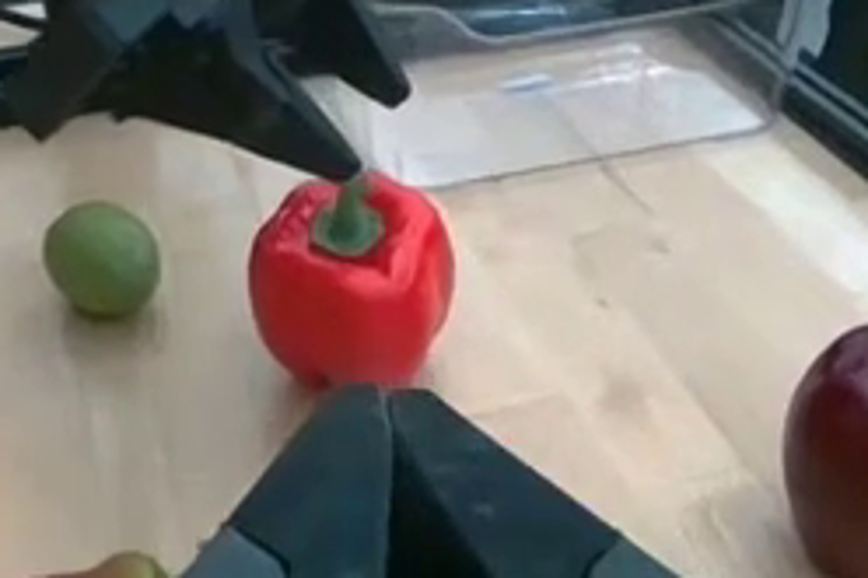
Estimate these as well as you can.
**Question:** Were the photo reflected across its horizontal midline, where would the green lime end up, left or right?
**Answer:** Left

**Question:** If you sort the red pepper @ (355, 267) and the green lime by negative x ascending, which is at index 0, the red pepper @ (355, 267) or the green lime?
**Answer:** The red pepper

